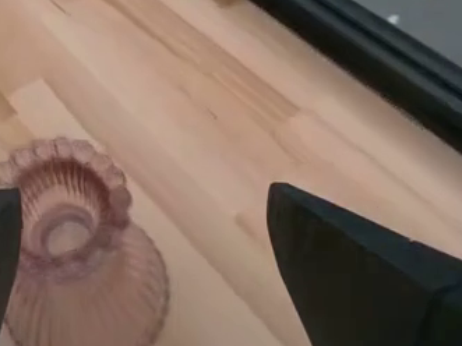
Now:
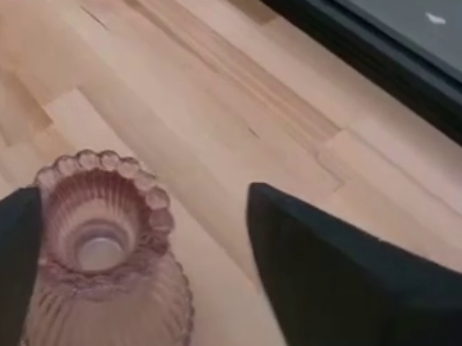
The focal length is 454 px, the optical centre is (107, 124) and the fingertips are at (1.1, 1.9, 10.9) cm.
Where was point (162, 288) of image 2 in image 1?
[132, 261]
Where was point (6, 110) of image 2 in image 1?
out of view
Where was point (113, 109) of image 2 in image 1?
[76, 97]
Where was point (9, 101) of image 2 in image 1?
out of view
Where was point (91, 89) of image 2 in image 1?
[55, 79]
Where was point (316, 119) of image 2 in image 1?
[275, 100]
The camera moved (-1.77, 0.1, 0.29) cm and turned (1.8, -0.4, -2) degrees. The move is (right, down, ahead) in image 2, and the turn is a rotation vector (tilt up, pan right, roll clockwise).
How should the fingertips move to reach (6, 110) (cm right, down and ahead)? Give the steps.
Match in image 1: out of view, so can't triangulate
Depth ≈ 24.4 cm
Right of the camera = (x - centre x) · depth / focal length = (6 - 107) · 24.4 / 454 = -5.4 cm
Down from the camera = (y - centre y) · depth / focal length = (110 - 124) · 24.4 / 454 = -0.8 cm
From the fingertips = (right, down, depth) - fingertips = (-5.4, -0.8, 24.4) - (1.1, 1.9, 10.9) = (-6.5, -2.7, 13.5) cm
Is that point where the fingertips would close? no
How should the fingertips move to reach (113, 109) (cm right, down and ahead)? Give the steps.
Match in image 1: (76, 97)
Lens distortion: small
Corrected for the turn = (76, 97) rotated by (-1.8, 0.4, 2) degrees = (80, 110)
Shift in x = 80 - 113 = -33 px
Pixels from centre = 80 - 107 = -27 px
Depth = (focal length · move right - pixels from centre · move ahead) / shift = (454 · (-1.77) - (-27) · 0.29) / (-33) = (-803.58 - (-7.83)) / (-33) = -795.75 / (-33) = 24.1 cm
Right of the camera = (x - centre x) · depth / focal length = (113 - 107) · 24.1 / 454 = 0.3 cm
Down from the camera = (y - centre y) · depth / focal length = (109 - 124) · 24.1 / 454 = -0.8 cm
From the fingertips = (right, down, depth) - fingertips = (0.3, -0.8, 24.1) - (1.1, 1.9, 10.9) = (-0.8, -2.7, 13.2) cm
Is that point where the fingertips would close? no
